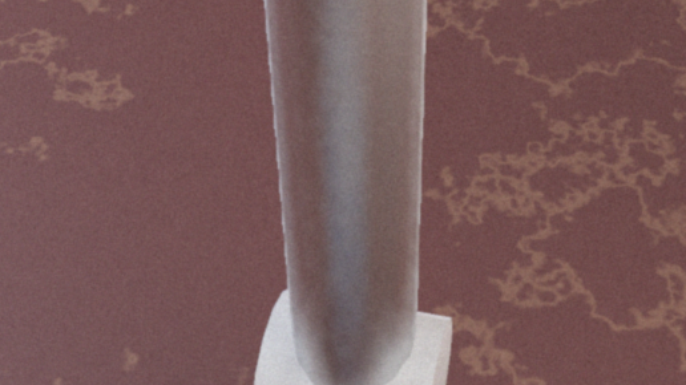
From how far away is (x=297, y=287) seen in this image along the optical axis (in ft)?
1.77

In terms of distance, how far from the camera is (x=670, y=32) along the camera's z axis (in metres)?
0.95

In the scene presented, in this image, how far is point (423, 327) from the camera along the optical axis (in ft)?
1.95

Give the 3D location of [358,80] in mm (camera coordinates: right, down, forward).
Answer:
(5, -39, 437)

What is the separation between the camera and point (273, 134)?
90.0 cm

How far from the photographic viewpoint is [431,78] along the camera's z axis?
928 mm

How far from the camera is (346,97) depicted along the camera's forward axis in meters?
0.44

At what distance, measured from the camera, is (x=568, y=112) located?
0.90 m

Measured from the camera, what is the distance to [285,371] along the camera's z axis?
58.5cm

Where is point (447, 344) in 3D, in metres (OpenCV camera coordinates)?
(0.051, 0.074, 0.617)

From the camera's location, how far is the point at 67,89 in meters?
0.94
